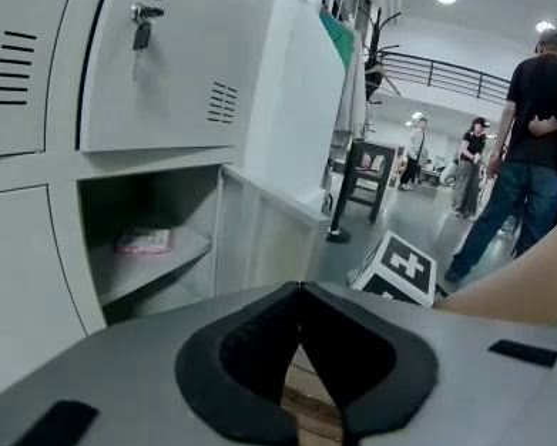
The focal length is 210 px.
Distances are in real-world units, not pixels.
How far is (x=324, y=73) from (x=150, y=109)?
19.78 inches

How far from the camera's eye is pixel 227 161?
382 millimetres

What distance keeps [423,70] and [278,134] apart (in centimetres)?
598.3

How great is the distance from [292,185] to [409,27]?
578.1 centimetres

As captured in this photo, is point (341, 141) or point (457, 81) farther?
point (457, 81)

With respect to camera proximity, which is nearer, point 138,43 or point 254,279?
point 138,43

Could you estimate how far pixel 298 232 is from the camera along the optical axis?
1.092ft

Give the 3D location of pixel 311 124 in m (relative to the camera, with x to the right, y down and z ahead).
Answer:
(0.090, -0.274, 0.552)

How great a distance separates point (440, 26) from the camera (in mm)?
2658

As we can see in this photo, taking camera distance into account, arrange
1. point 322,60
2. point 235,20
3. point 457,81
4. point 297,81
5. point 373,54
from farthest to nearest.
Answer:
point 457,81 > point 373,54 > point 322,60 > point 297,81 > point 235,20

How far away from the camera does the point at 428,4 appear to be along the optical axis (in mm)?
2483

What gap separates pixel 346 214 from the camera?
2.115m

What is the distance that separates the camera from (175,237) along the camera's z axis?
504 mm

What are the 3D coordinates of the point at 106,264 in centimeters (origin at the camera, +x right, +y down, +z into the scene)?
(-32.6, 9.1, 36.2)

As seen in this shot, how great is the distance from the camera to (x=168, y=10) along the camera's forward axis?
0.494 ft

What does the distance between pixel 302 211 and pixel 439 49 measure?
5.880 meters

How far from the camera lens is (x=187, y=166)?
30.4cm

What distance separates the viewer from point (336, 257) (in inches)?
57.84

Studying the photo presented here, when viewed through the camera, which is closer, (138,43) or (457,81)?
(138,43)

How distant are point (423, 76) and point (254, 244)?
6.115 metres

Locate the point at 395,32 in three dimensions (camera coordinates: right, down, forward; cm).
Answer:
(278.8, -447.5, 339.7)

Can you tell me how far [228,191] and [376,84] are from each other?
138.7 centimetres

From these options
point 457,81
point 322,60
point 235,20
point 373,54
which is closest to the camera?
point 235,20
